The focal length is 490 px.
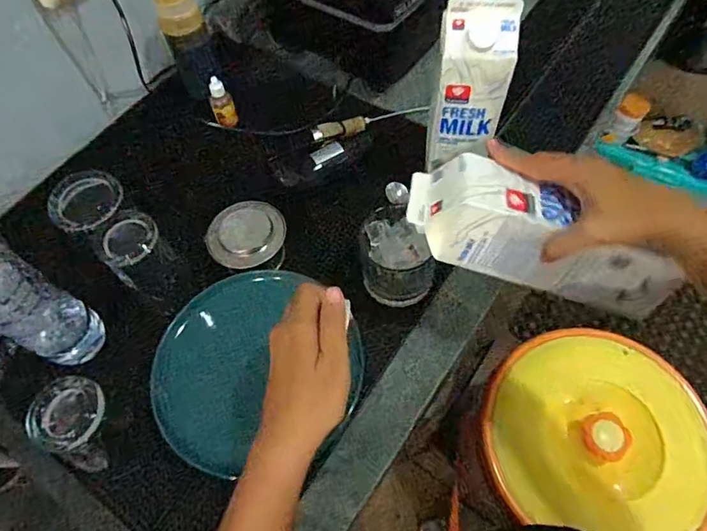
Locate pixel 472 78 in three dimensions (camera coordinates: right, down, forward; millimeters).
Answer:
(122, -191, 499)

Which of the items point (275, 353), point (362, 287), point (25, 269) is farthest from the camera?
point (362, 287)

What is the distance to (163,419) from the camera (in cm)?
46.9

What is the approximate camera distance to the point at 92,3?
65.1cm

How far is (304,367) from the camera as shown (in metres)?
0.335

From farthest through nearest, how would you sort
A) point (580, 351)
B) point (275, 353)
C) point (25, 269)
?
1. point (580, 351)
2. point (25, 269)
3. point (275, 353)

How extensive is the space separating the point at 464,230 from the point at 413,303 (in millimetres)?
177

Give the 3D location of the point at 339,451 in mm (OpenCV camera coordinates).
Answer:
(-14, 193, 506)

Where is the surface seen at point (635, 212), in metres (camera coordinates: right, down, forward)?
(0.914, -0.173, 1.584)

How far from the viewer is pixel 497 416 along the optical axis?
2.148 feet

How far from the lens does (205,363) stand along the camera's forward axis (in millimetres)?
513

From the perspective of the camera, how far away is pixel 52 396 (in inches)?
17.44

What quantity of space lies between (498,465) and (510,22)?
0.521m

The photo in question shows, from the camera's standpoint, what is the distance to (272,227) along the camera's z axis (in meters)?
0.579

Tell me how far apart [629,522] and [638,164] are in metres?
1.125

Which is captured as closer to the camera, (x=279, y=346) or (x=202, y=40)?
(x=279, y=346)

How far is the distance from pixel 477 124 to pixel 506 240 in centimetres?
20.7

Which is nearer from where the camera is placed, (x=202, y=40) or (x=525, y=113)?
(x=202, y=40)

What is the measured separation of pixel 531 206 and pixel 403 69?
1.449ft

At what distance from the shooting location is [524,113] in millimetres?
1149

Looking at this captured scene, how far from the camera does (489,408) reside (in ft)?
2.160

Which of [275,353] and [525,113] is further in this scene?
[525,113]

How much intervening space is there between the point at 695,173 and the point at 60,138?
61.48 inches
